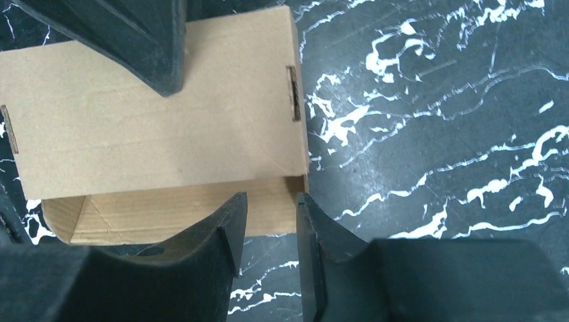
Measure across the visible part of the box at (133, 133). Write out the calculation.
Real size: about 18.0 cm
Edges: (11, 146), (305, 117)
Apparent size = sqrt((305 - 11)^2 + (146 - 117)^2) = 295 px
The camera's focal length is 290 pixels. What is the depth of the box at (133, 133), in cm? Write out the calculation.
Distance = focal length * real size / apparent size = 290 * 18.0 / 295 = 17.7 cm
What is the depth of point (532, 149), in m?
0.201
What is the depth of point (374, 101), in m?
0.205
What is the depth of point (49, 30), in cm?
21.5
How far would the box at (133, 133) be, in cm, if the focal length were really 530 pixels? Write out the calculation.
Distance = focal length * real size / apparent size = 530 * 18.0 / 295 = 32.3 cm
